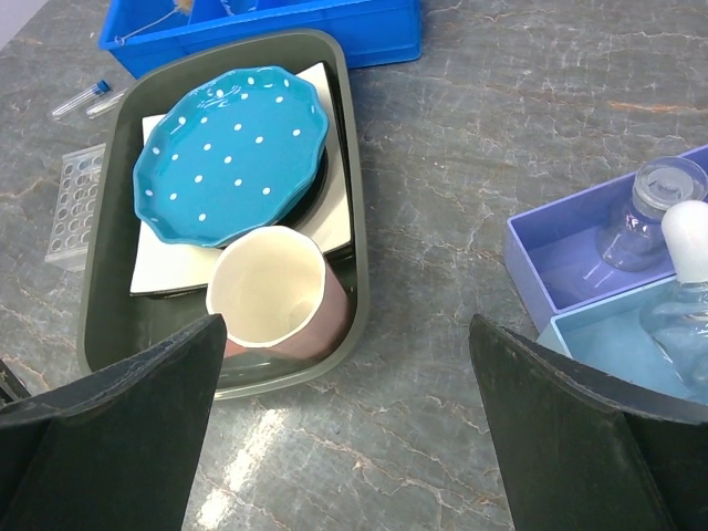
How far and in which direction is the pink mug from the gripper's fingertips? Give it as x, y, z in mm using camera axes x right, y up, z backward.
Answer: [-59, 0, -201]
